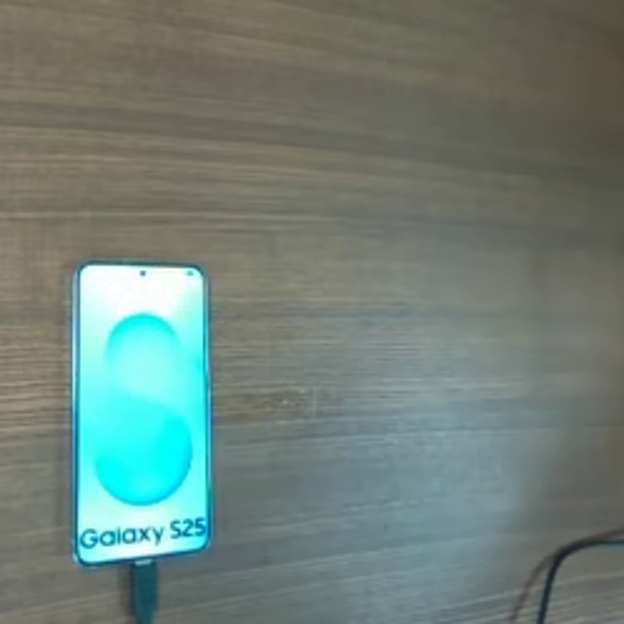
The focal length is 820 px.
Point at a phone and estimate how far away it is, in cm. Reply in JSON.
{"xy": [144, 397], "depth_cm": 40.9}
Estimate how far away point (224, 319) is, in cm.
44.2
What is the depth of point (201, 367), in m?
0.427
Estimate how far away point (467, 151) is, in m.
0.543
